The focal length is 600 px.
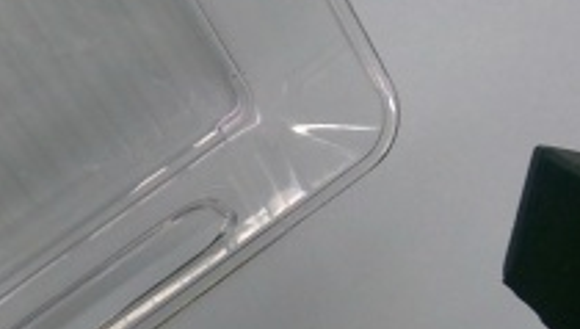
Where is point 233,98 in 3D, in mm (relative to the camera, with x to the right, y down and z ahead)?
(-18, -20, 183)

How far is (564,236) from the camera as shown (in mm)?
88

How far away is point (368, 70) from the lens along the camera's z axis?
0.654 ft

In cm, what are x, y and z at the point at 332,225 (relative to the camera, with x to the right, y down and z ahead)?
(1.3, 2.0, 20.3)

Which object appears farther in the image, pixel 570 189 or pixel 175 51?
pixel 175 51

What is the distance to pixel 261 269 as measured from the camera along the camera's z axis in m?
0.195

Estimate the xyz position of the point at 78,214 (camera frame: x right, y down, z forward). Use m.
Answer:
(-0.062, 0.015, 0.169)

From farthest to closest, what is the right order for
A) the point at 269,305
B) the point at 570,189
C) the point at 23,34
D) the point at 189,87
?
the point at 269,305
the point at 189,87
the point at 23,34
the point at 570,189

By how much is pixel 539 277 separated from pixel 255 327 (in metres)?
0.121

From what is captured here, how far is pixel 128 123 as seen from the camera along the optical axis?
17.1 centimetres

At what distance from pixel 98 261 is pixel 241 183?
5.0 cm

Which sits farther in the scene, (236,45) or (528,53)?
(528,53)

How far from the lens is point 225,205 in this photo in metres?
0.187

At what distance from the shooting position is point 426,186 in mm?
215

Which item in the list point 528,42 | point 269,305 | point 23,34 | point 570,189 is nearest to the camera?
point 570,189

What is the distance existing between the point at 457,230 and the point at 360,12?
0.276 feet

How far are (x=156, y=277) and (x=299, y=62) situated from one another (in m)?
0.080

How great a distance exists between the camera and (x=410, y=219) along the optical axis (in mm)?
215

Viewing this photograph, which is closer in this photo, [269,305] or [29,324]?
[29,324]

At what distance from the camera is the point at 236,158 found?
186mm

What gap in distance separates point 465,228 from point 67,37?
149mm

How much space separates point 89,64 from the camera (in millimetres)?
164

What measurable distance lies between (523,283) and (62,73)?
4.95 inches
